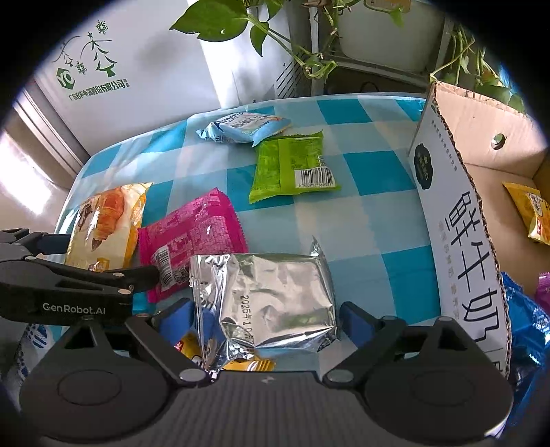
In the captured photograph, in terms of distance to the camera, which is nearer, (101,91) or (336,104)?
(336,104)

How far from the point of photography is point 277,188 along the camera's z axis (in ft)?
0.647

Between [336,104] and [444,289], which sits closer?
[444,289]

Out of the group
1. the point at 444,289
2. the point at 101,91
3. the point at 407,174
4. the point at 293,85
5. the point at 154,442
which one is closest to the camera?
the point at 154,442

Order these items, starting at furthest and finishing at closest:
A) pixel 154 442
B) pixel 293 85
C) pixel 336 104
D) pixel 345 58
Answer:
pixel 293 85
pixel 345 58
pixel 336 104
pixel 154 442

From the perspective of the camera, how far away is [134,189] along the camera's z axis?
0.196 metres

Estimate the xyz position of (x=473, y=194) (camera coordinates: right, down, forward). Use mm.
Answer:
(114, -23, 105)

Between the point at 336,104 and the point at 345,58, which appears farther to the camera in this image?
the point at 345,58

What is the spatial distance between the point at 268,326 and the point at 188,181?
17.2 centimetres

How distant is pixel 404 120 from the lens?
254 millimetres

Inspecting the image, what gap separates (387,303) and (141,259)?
185 mm

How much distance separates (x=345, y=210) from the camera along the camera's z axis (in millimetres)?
195

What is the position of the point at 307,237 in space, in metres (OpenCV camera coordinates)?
(0.029, 0.002, 0.186)

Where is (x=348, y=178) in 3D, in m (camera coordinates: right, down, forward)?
(0.071, -0.050, 0.212)

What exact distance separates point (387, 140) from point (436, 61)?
0.296 metres

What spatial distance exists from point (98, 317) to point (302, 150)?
0.652 ft

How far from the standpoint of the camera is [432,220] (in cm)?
16.2

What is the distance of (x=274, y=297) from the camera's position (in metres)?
0.121

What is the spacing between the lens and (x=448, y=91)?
5.31 inches

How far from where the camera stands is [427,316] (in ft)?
0.467

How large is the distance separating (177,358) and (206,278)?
65 millimetres

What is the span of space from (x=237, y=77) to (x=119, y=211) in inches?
9.36

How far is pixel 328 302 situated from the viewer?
0.396 ft
